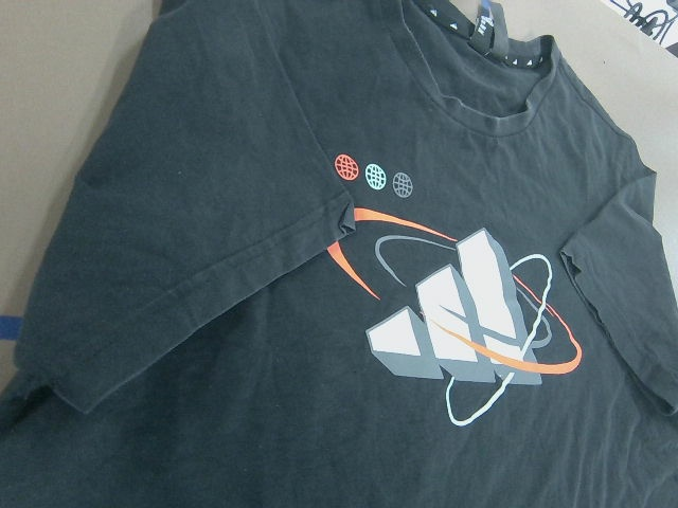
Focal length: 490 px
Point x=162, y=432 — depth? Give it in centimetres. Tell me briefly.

Looking through the camera, point x=162, y=432 is about 23.1 cm away.

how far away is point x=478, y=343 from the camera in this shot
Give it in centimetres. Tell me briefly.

In camera coordinates, point x=478, y=343 has a depth of 35.2 cm.

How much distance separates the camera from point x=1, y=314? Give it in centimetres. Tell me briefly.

The range from the camera to point x=1, y=314 is 20.8 cm.

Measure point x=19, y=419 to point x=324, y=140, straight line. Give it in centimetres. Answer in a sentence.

Taking depth into account, point x=19, y=419 and point x=324, y=140 are 21.6 cm apart.

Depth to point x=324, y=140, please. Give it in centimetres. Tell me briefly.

The camera depth at point x=324, y=140 is 31.0 cm.

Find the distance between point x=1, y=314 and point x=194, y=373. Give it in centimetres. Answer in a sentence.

A straight line from point x=1, y=314 to point x=194, y=373 would be 8.6 cm long.

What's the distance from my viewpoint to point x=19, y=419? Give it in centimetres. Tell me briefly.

The camera is separated from point x=19, y=419 by 20.1 cm.

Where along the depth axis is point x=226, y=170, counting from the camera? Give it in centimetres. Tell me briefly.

The distance from the camera to point x=226, y=170 is 26.3 cm.

